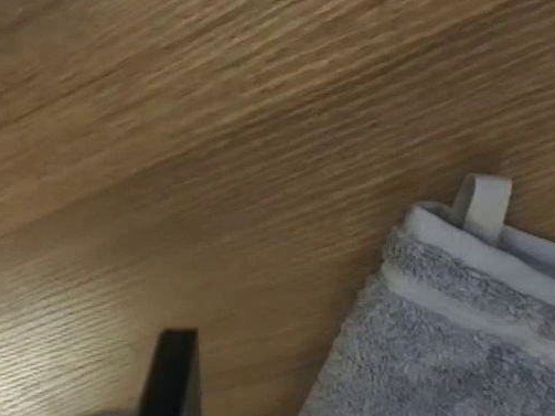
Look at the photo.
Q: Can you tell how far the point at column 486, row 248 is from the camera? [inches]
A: about 13.6 in
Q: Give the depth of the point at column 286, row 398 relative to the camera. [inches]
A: about 15.9 in
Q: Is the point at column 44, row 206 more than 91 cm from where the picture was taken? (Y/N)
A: N
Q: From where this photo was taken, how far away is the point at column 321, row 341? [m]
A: about 0.394 m
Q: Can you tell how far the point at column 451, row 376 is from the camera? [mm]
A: about 367 mm
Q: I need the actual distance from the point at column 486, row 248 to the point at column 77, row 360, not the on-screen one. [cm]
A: about 22.1 cm
